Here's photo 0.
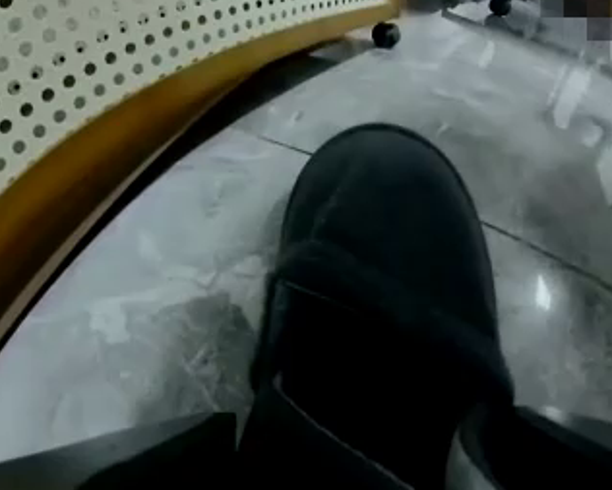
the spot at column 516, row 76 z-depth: 0.311 m
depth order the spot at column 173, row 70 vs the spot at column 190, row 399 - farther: The spot at column 173, row 70
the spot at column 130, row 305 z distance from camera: 0.153 m
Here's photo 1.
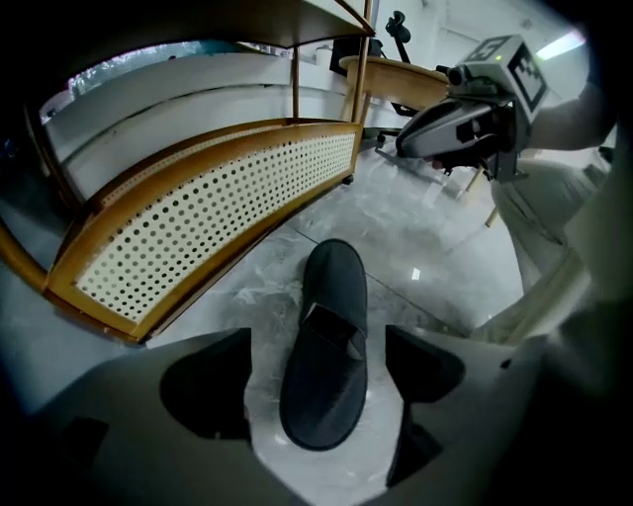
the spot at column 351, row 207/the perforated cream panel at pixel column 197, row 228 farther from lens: The spot at column 351, row 207
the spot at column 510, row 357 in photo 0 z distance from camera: 0.109 m
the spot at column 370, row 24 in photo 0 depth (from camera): 0.295 m
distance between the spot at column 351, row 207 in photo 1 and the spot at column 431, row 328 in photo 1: 0.340 m
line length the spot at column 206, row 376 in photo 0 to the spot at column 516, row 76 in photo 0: 0.484 m
